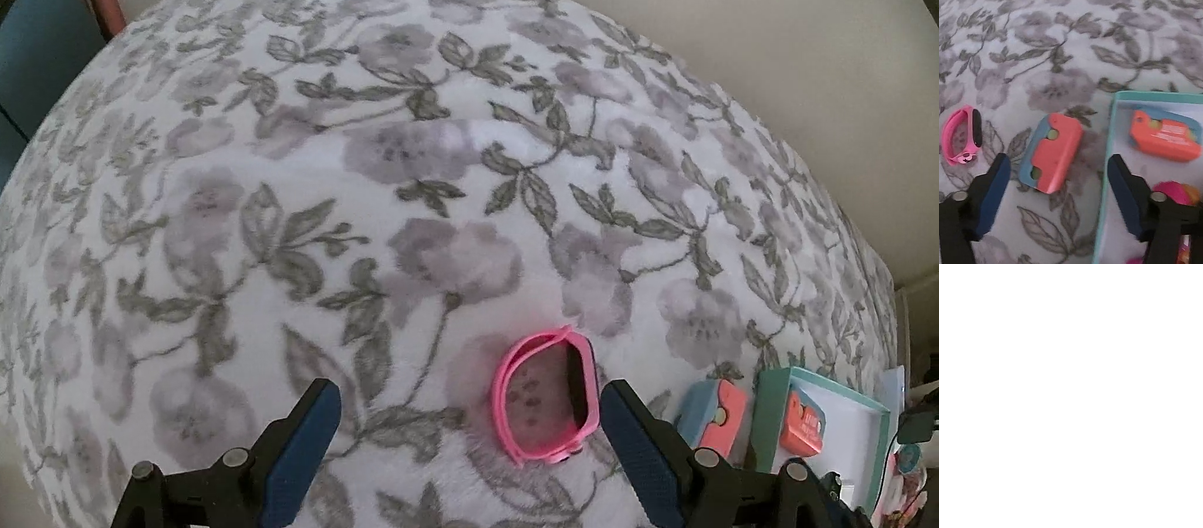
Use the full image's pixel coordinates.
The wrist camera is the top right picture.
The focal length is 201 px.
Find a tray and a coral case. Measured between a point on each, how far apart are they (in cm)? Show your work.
Tray: at (1199, 98), depth ≈ 15.6 cm
Coral case: at (1053, 153), depth ≈ 16.8 cm
Difference across the image ≈ 14.7 cm
Depth difference = 16.8 − 15.6 = 1.2 cm
Straight-line distance = √(difference across the image² + depth difference²) = √(14.7² + 1.2²) = 14.7 cm
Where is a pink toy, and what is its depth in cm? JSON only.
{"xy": [1176, 192], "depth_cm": 11.5}
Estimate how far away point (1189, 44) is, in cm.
20.8
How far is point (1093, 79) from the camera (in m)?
0.22
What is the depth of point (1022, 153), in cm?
19.3
